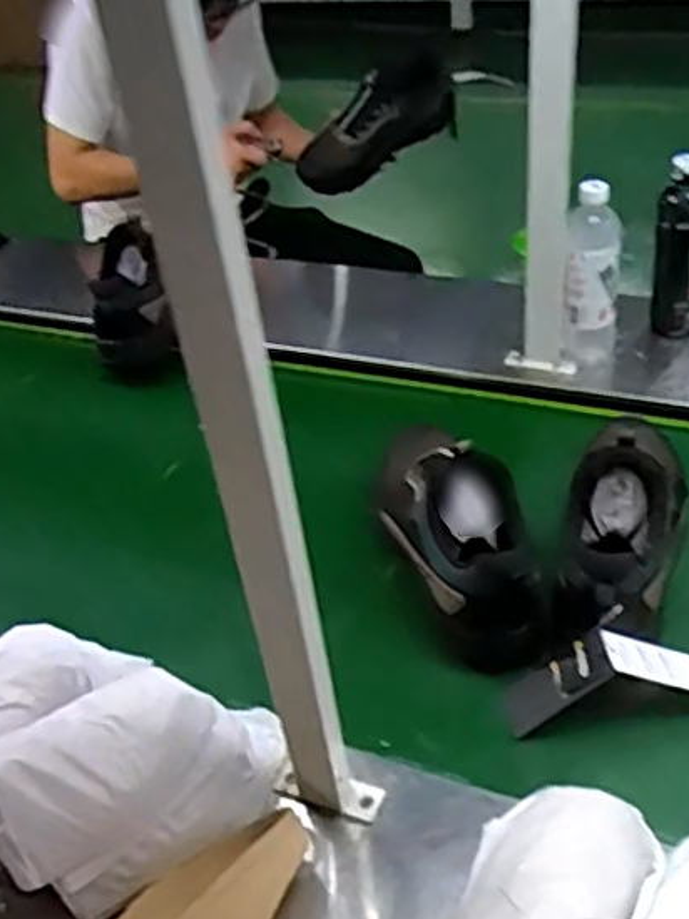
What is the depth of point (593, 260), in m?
1.116
